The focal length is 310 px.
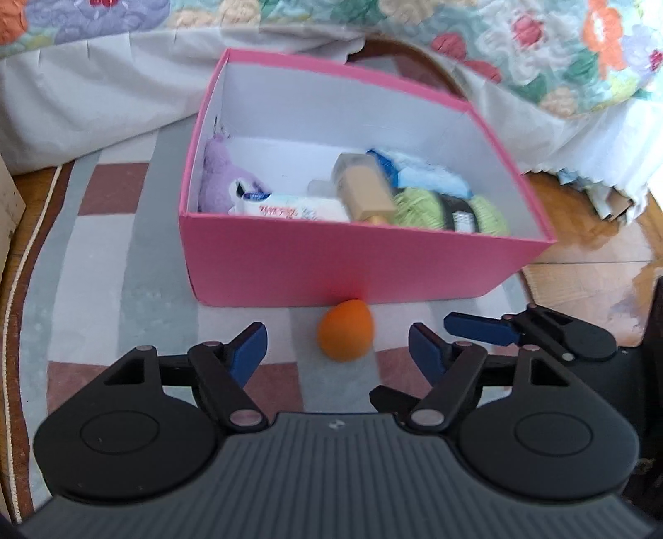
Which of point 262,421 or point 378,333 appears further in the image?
point 378,333

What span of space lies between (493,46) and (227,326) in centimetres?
41.7

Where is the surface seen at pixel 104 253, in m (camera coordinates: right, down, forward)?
(-0.197, -0.003, 0.211)

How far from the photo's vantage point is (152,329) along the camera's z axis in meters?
0.20

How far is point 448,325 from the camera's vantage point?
223 mm

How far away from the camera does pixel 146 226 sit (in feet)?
0.78

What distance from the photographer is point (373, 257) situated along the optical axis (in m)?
0.19

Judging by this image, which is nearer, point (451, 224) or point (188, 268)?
point (188, 268)

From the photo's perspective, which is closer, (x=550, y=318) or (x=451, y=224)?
(x=550, y=318)

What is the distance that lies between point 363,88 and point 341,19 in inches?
4.00

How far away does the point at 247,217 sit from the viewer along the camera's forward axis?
0.14 metres

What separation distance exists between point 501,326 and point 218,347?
7.18 inches

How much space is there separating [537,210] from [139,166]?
1.301 feet

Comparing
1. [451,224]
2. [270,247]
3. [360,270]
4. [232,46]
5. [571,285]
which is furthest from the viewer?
[571,285]

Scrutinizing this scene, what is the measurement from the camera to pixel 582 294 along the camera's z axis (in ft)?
1.34

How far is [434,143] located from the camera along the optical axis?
0.38 metres

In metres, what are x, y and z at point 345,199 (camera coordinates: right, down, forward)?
(0.008, -0.046, 0.248)

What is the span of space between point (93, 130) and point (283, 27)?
244mm

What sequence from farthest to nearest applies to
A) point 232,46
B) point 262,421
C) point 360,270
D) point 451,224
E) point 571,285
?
point 571,285 → point 232,46 → point 451,224 → point 360,270 → point 262,421

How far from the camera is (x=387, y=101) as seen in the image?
0.31m

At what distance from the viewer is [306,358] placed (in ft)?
0.74

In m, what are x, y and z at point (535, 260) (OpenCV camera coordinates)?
(0.302, 0.006, 0.397)

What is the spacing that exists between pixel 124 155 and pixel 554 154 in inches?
28.99
